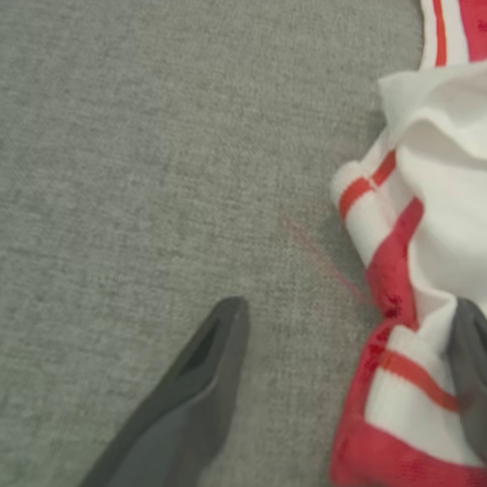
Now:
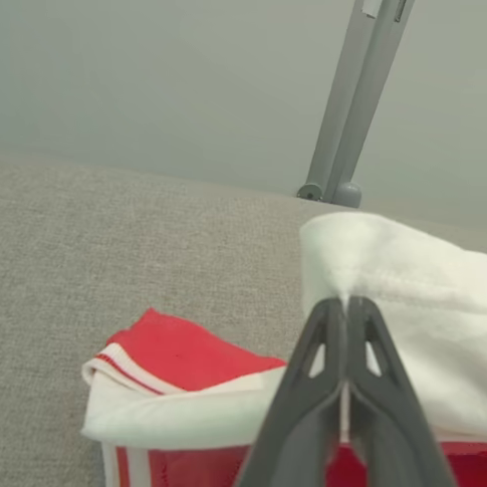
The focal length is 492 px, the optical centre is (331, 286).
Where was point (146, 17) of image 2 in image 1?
out of view
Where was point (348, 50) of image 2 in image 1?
out of view
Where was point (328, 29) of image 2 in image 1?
out of view
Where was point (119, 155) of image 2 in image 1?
out of view
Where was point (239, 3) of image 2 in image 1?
out of view
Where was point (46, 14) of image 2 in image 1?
out of view
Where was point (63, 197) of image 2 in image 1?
out of view
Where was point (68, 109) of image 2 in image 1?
out of view
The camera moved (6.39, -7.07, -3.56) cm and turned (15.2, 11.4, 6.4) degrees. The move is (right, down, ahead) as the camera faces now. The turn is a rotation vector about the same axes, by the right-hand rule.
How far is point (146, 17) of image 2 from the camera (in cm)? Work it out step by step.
In image 1: out of view, so can't triangulate
Depth ≈ 54.1 cm
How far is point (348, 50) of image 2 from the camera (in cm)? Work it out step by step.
In image 1: out of view, so can't triangulate
Depth ≈ 60.4 cm
